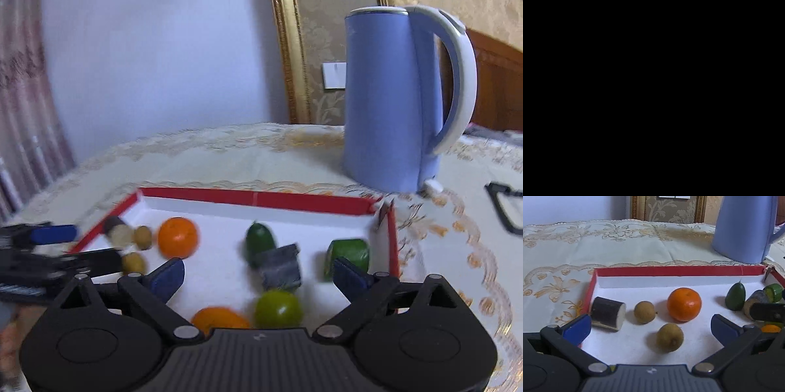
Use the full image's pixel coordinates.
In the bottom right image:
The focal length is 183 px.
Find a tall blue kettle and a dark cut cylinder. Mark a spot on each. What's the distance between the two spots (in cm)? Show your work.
Tall blue kettle: pixel (752, 214), depth ~ 33.9 cm
Dark cut cylinder: pixel (607, 314), depth ~ 18.8 cm
Offset in the image plane ~ 31.5 cm
Depth offset = 33.9 - 18.8 = 15.1 cm
Distance = sqrt(offset in the image plane**2 + depth offset**2) = sqrt(31.5**2 + 15.1**2) = 34.9 cm
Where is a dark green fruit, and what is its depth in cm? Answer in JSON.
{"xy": [736, 296], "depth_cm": 23.6}
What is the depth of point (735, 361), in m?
0.06
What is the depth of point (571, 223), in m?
0.56
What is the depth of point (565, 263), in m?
0.33
